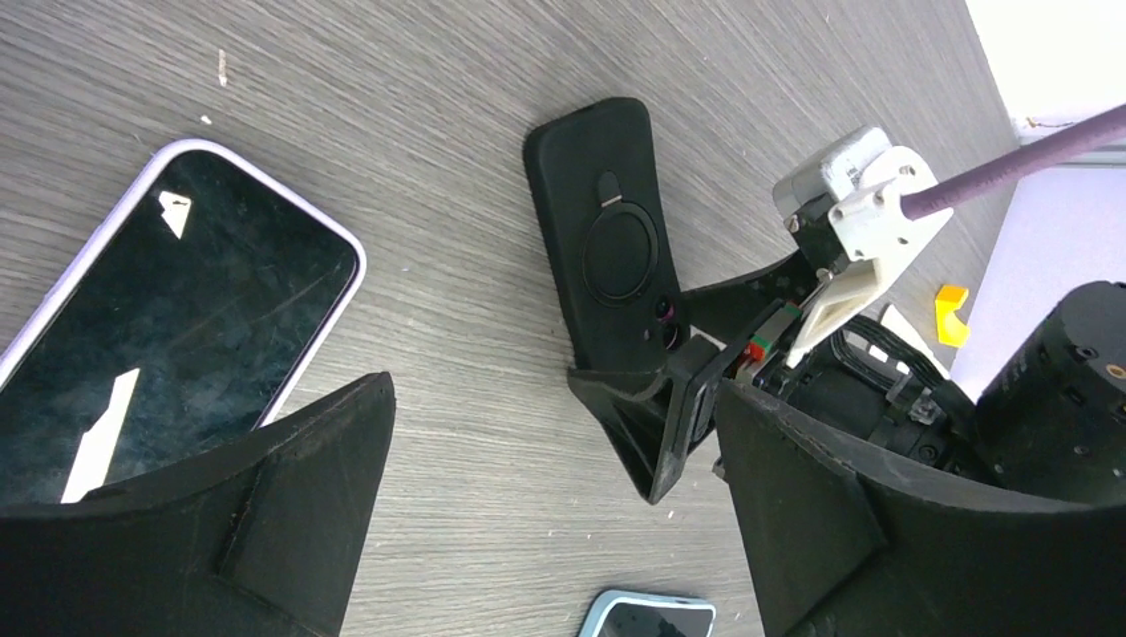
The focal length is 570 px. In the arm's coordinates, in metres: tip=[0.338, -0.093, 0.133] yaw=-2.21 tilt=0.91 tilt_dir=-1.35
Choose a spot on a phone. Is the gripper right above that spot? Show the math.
Phone: at (154, 361)
Spot straight below the gripper: (373, 314)
Error right in the picture ≈ -0.078 m
Error up in the picture ≈ -0.003 m
Picture right, in the arm's axes = (cos(yaw), sin(yaw)) = (cos(-2.21), sin(-2.21)) = (-0.597, -0.803)
Picture up, in the arm's axes = (-sin(yaw), cos(yaw)) = (0.803, -0.597)
Move = error right × picture right + error up × picture up = -0.078 × (-0.597, -0.803) + (-0.003) × (0.803, -0.597) = (0.044, 0.064) m
New position = tip + move = (0.338, -0.093) + (0.044, 0.064) = (0.382, -0.029) m
Length of the move = √(0.044² + 0.064²) = 0.078 m
Lined up (within 0.02 m)? 0.078 ≥ 0.02, so no
